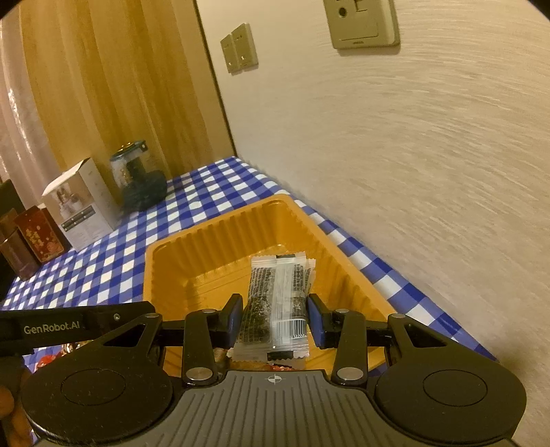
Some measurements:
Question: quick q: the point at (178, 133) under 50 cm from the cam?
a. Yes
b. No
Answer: b

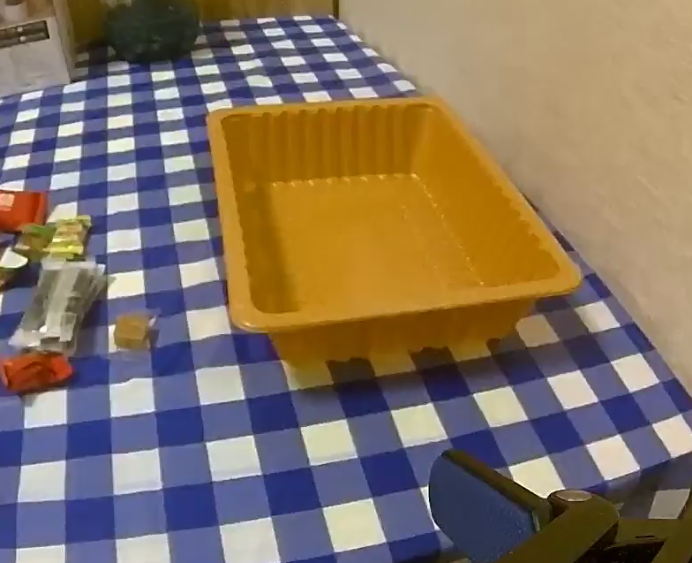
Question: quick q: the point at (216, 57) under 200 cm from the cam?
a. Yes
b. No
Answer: a

